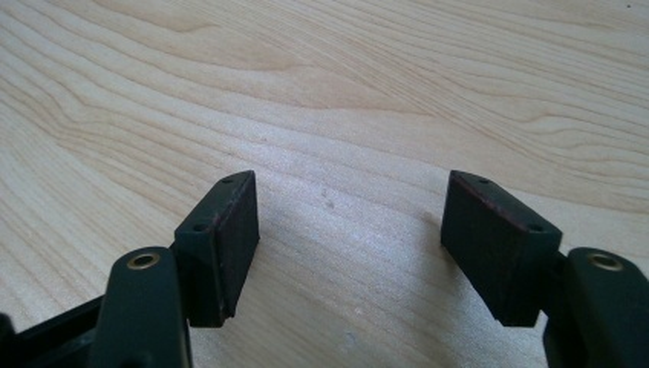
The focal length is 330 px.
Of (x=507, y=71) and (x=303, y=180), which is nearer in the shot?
(x=303, y=180)

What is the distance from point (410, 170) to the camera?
12.5 centimetres

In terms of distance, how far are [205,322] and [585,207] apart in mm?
130

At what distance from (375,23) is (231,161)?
0.10m

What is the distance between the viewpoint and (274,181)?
0.405 ft

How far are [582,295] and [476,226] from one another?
0.03 m

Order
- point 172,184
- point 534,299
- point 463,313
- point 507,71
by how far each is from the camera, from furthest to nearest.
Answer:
point 507,71 → point 172,184 → point 463,313 → point 534,299

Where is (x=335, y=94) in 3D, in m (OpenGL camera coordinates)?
(0.005, 0.038, -0.142)

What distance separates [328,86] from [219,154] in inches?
2.15

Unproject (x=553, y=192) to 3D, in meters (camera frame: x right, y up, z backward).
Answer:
(0.084, -0.003, -0.121)

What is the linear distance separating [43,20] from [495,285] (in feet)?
0.74

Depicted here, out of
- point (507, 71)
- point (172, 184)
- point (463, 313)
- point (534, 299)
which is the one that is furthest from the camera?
point (507, 71)

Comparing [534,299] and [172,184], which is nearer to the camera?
[534,299]

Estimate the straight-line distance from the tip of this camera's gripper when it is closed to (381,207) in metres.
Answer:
0.01

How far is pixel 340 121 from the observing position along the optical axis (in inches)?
5.35

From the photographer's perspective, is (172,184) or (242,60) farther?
(242,60)

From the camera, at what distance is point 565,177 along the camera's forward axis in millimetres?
124

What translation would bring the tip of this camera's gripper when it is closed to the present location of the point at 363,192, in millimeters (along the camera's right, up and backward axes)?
(6, 3, -9)

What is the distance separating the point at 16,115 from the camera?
0.14 m

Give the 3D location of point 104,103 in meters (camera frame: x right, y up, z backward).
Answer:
(-0.093, 0.034, -0.141)

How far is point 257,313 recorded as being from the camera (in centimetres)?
10.3

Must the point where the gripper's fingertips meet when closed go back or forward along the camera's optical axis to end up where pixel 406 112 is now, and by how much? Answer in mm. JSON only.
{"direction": "forward", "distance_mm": 26}

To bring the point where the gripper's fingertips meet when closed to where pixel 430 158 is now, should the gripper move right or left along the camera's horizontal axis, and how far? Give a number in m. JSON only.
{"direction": "right", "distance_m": 0.032}

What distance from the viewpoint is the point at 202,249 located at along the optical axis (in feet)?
0.21

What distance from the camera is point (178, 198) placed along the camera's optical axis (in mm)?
121

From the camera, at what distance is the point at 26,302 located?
0.10 m
